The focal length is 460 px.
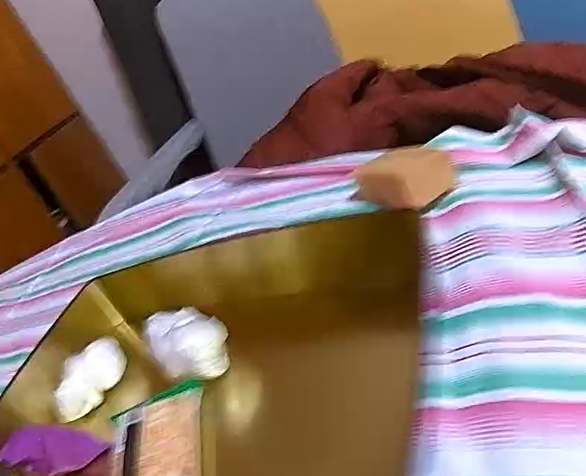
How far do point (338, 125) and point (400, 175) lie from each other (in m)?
0.256

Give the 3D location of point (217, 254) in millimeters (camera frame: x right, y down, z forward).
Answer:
(-50, 11, 306)

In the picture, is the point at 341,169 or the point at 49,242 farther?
the point at 49,242

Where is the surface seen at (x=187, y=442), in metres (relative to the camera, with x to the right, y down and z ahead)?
(-0.051, 0.099, 0.205)

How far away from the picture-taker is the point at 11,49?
3.767ft

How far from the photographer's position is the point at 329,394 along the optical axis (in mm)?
222

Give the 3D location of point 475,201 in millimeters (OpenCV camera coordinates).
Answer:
(135, -34, 325)

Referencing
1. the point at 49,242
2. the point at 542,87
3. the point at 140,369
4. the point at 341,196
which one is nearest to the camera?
the point at 140,369

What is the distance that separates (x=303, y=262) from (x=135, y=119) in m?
1.296

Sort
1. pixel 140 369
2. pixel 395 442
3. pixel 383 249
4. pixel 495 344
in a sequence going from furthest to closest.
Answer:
1. pixel 140 369
2. pixel 383 249
3. pixel 495 344
4. pixel 395 442

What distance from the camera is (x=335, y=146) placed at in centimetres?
54.9

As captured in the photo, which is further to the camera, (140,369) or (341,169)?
(341,169)

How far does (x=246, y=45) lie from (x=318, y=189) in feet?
2.176

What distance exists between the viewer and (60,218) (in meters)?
1.207

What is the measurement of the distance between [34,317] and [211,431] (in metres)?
0.373

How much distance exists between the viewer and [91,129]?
1.413m

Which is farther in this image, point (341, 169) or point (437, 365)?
point (341, 169)

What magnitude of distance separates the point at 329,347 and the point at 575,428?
139 millimetres

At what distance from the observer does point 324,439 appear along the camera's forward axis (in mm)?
199

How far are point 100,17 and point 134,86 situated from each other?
9.46 inches

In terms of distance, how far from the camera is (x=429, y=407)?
0.197 m

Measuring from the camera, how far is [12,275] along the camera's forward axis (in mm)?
693

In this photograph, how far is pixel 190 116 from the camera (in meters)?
1.144
